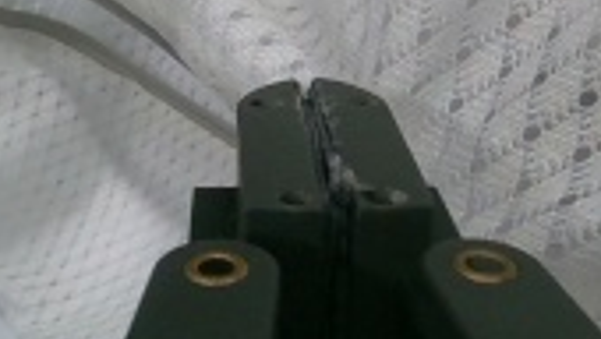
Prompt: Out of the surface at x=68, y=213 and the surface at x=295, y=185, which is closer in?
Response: The surface at x=295, y=185

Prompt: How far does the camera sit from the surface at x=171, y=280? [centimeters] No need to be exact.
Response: About 7 cm

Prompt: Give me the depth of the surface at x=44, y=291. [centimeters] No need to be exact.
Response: About 23 cm

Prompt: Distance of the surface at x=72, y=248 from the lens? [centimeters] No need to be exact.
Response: About 23 cm

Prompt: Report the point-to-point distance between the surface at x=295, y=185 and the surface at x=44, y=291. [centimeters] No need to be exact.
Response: About 17 cm

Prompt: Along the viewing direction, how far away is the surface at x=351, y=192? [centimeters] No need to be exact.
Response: About 8 cm

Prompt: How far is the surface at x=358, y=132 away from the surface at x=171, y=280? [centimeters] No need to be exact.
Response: About 4 cm

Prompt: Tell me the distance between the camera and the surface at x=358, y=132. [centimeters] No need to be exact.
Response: About 10 cm

